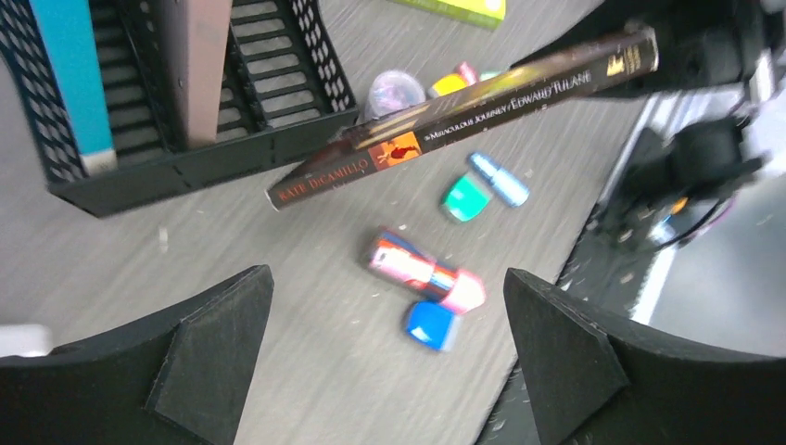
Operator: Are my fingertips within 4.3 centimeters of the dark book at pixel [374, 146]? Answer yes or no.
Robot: no
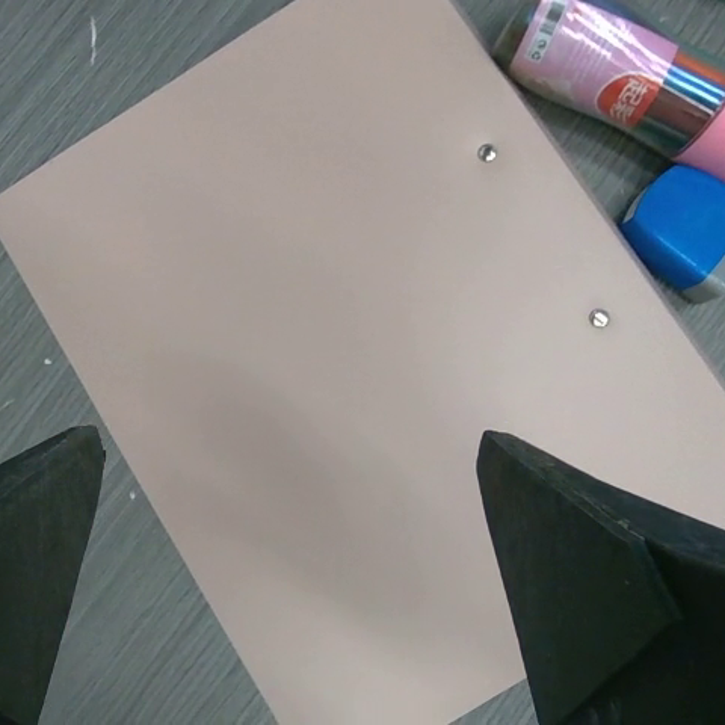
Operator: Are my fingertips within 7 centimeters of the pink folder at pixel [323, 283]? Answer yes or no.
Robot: no
